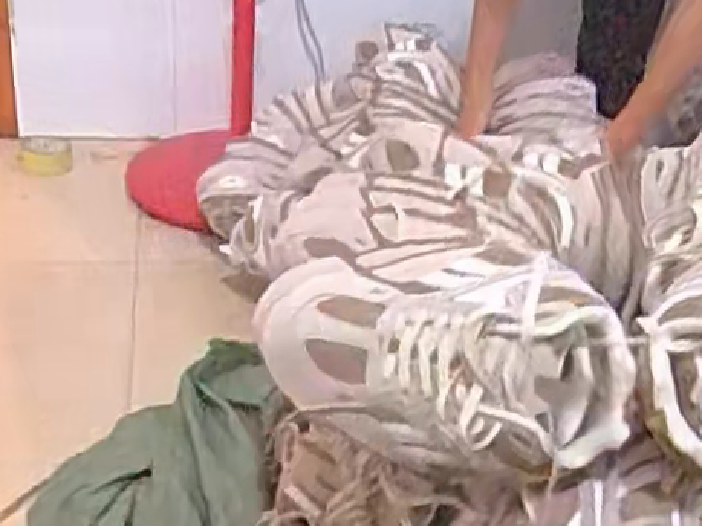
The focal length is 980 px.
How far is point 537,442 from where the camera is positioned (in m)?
0.687

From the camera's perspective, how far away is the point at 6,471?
1.691 meters

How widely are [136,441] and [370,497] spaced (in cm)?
43.1

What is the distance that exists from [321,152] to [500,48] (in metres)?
0.302

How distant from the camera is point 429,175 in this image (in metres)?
0.903

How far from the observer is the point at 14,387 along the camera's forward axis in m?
1.820

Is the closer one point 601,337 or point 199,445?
point 601,337

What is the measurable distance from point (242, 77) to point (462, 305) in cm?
199.9

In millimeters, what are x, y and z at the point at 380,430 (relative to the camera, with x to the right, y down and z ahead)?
(22, 127, 745)

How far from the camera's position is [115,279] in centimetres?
177.3

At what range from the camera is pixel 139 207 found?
1984 mm

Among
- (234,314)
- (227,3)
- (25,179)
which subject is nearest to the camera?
(234,314)

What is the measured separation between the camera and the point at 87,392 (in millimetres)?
1849

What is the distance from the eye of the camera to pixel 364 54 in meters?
1.579

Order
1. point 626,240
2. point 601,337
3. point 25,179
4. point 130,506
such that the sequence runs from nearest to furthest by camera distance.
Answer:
point 601,337, point 626,240, point 130,506, point 25,179

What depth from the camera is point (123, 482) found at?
1.133 m

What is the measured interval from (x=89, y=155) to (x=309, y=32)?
59.6 cm

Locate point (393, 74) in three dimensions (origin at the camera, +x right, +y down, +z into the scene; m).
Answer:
(0.067, -0.298, 1.557)

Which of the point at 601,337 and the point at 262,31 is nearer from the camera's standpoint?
the point at 601,337

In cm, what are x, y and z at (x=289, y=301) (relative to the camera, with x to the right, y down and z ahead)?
(-4.8, 3.0, 76.2)

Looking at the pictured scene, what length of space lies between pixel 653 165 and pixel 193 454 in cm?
61.5

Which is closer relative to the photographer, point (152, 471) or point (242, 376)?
point (152, 471)

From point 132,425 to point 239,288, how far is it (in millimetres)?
475
